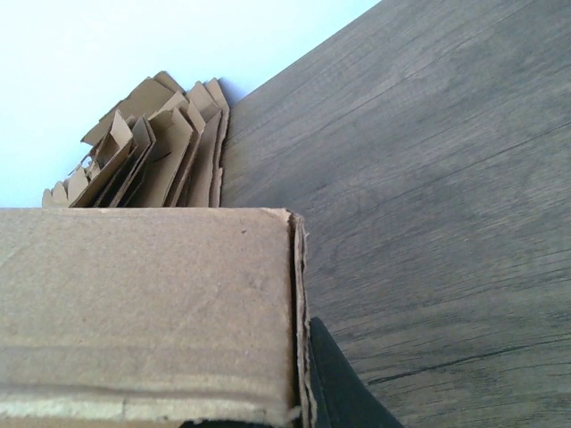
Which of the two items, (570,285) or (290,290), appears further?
(570,285)

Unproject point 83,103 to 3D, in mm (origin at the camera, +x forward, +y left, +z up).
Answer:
(529, 308, 169)

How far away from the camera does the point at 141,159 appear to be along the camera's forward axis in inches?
16.57

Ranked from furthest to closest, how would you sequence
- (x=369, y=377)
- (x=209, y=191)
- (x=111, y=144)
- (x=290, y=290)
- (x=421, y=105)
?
(x=111, y=144) > (x=209, y=191) > (x=421, y=105) > (x=369, y=377) > (x=290, y=290)

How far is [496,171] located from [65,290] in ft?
0.73

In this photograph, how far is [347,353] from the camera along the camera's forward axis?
20.1 cm

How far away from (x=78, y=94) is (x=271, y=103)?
12.18 inches

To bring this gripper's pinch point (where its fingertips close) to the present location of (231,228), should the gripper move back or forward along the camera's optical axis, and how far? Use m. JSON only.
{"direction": "back", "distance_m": 0.020}

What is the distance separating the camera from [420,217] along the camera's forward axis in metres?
0.22

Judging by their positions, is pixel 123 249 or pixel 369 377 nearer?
pixel 123 249

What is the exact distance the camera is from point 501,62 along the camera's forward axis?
0.814ft

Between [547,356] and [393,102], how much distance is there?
217 mm

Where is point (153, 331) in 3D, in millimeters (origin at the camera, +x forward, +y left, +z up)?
(59, 22, -20)

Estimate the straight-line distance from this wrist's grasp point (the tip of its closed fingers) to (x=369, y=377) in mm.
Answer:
114

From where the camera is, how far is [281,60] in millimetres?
492

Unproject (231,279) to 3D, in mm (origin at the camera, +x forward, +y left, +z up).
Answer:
(66, 10, -12)

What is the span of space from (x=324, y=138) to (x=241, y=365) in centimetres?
29.1

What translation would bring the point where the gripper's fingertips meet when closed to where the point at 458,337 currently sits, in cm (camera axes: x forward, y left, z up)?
(7.6, -8.5, -2.7)

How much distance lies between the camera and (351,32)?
0.41 metres

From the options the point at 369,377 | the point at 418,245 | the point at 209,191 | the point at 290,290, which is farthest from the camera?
the point at 209,191

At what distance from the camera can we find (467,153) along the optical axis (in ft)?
0.74

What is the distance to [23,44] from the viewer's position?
461 millimetres

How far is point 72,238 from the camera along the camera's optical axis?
7.5cm

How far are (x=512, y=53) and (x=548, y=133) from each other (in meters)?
0.08

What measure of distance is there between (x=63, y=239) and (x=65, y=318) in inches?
0.83

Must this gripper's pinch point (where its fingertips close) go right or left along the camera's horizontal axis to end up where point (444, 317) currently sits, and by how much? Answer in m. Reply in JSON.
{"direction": "right", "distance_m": 0.082}

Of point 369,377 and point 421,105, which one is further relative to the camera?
point 421,105
